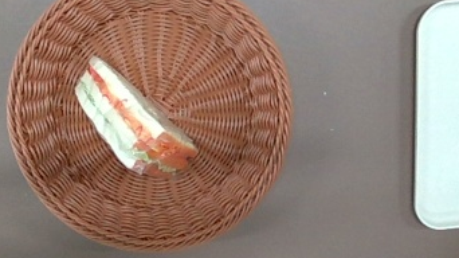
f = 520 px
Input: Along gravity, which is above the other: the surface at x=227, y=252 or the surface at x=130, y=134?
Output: The surface at x=130, y=134
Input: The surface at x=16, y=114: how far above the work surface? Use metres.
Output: 0.053 m
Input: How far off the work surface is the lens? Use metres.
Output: 0.592 m
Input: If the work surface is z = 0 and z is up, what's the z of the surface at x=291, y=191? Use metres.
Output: 0.000 m
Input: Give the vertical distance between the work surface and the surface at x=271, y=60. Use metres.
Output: 0.058 m
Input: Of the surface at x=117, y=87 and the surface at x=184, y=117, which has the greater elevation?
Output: The surface at x=117, y=87
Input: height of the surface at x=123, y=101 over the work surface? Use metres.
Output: 0.088 m
